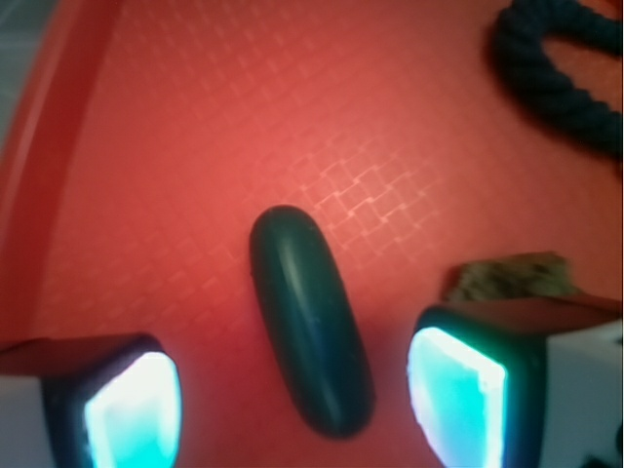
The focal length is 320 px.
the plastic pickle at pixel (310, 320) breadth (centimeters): 2.4
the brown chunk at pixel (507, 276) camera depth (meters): 0.090
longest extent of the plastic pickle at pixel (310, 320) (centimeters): 6.9
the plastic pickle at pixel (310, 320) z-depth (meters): 0.085
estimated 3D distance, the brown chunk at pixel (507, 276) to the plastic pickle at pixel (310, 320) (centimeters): 5.8
